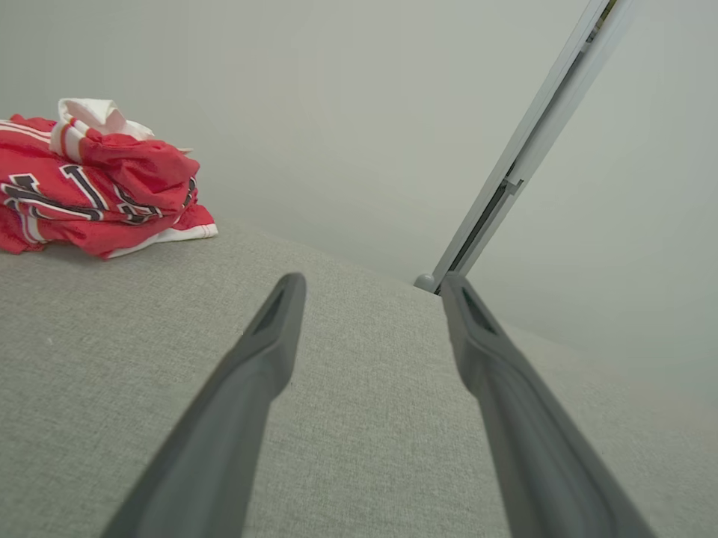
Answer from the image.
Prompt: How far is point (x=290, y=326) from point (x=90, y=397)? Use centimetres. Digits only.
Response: 18.2

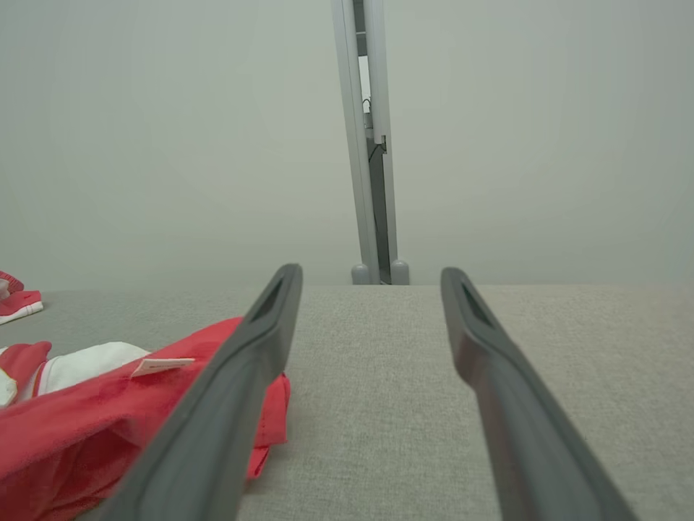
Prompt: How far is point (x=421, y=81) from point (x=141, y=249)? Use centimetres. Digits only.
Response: 70.0

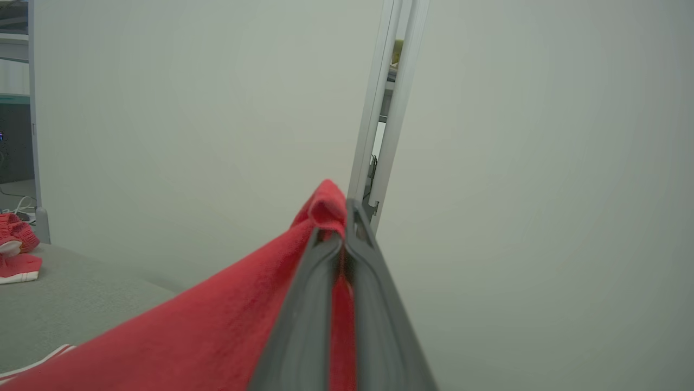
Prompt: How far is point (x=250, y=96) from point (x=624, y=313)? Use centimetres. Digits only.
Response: 93.3

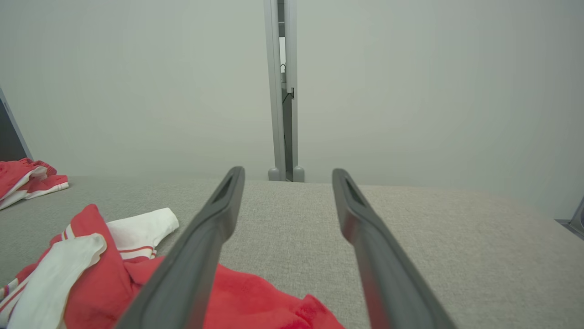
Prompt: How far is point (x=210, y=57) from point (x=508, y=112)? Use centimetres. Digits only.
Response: 86.5

